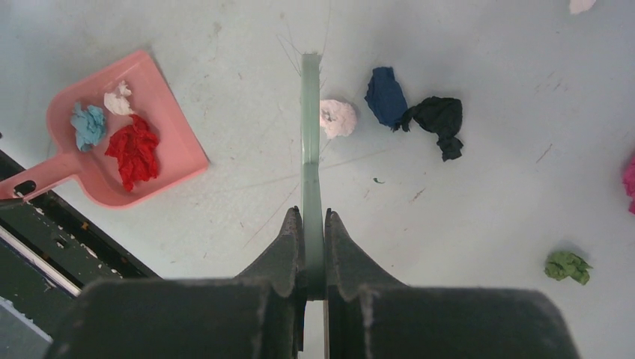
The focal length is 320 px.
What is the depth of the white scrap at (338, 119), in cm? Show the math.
Real size ≈ 3.6 cm
Opposite edges: (338, 101), (338, 135)
Apparent size = 135 - 101 = 34 px
Depth = focal length * real size / apparent size = 320 * 3.6 / 34 = 33.9 cm
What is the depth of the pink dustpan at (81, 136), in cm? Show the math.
Real size ≈ 13.4 cm
Opposite edges: (59, 93), (118, 206)
Apparent size = sqrt((118 - 59)^2 + (206 - 93)^2) = 127 px
Depth = focal length * real size / apparent size = 320 * 13.4 / 127 = 33.8 cm
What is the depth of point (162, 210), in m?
0.370
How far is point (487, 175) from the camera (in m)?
0.347
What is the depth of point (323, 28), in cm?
33.8
